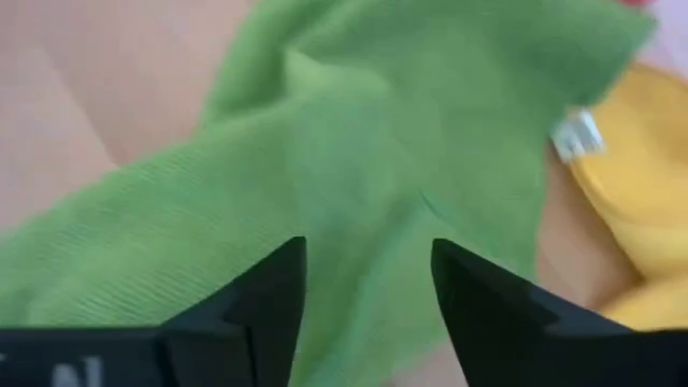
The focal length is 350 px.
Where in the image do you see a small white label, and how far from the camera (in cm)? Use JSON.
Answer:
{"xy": [577, 137], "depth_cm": 17.0}

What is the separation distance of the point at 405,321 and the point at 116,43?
18.5 centimetres

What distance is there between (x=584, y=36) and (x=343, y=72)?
0.354 feet

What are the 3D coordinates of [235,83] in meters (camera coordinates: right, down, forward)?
(-0.049, -0.050, 0.156)

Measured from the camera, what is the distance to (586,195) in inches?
6.71

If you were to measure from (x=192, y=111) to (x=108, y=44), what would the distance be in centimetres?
5.3

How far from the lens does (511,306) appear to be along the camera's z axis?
0.063 meters

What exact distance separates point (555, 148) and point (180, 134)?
7.42 inches

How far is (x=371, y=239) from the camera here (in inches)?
5.67

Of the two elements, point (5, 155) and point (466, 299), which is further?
point (5, 155)

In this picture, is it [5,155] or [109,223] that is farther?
[5,155]

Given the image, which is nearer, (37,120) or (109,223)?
(109,223)

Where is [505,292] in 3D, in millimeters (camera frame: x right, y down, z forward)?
(31, 19, 67)

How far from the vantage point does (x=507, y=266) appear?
0.162 meters

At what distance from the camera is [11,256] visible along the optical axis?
11.8 centimetres

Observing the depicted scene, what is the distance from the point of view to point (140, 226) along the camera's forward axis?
0.121 metres

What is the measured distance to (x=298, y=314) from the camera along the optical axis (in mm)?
85

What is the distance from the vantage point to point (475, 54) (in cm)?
16.8
